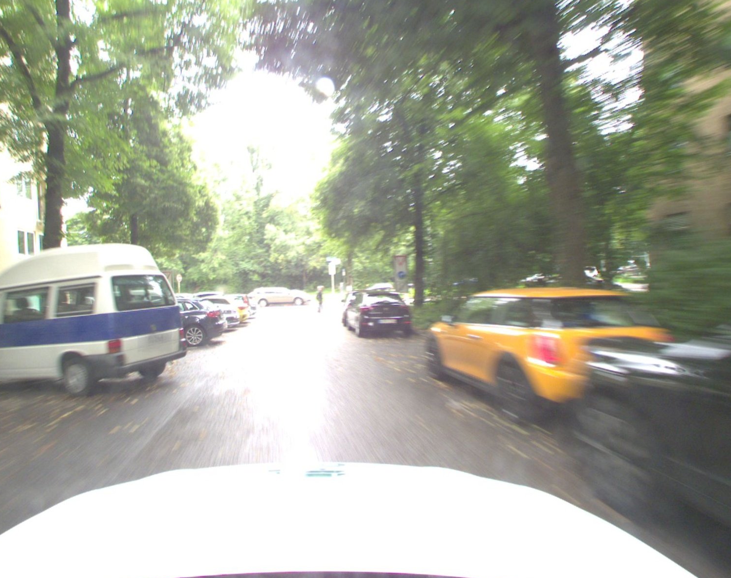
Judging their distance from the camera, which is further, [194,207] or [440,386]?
[194,207]

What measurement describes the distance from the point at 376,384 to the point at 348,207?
44.4 feet

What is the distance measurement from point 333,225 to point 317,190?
164 centimetres

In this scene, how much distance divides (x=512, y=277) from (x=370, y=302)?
6716 mm

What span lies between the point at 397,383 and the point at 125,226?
2146 cm

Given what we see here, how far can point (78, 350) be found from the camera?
670 cm

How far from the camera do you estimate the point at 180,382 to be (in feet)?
24.7

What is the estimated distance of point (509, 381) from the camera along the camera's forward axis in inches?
215

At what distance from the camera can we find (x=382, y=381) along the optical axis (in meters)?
7.59

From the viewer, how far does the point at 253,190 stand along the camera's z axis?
223 ft

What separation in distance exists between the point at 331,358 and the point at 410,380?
2.77 metres

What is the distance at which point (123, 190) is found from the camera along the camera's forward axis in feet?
62.2

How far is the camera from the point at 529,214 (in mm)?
14723

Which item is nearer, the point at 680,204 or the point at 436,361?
the point at 436,361

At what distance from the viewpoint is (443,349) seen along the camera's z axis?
745cm

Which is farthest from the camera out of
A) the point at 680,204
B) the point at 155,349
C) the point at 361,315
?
the point at 680,204

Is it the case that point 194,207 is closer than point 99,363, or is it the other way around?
point 99,363

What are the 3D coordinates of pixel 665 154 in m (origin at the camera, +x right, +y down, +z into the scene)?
(9.40, -4.26, 16.59)

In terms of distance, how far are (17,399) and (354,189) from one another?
1497 cm

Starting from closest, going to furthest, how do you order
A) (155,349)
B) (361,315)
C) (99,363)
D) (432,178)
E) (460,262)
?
1. (99,363)
2. (155,349)
3. (361,315)
4. (460,262)
5. (432,178)

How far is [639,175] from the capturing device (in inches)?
624

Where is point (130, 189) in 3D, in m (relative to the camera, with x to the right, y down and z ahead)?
(-10.26, -4.29, 19.43)

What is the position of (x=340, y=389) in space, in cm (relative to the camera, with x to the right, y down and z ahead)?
(-40, 143, 691)
